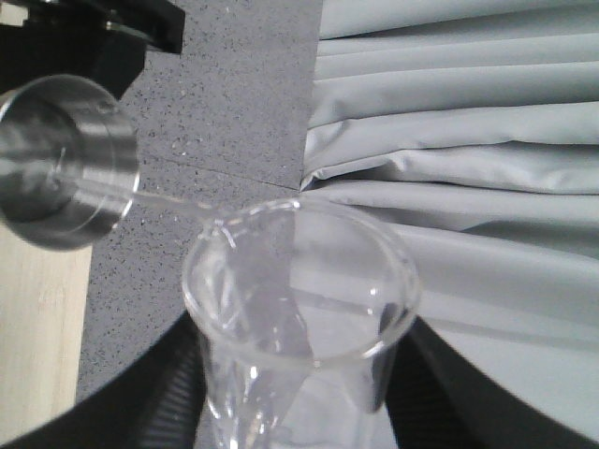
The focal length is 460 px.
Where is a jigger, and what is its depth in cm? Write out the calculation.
Position in the image: (62, 158)
Edge pixels: (69, 75), (69, 250)
Size in pixels = 250 - 75 = 175 px
Real size ≈ 4.5 cm
Distance = focal length × real size / size in pixels = 460 × 4.5 / 175 = 11.8 cm
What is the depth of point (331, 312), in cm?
12.8
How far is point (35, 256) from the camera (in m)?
0.275
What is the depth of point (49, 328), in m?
0.288
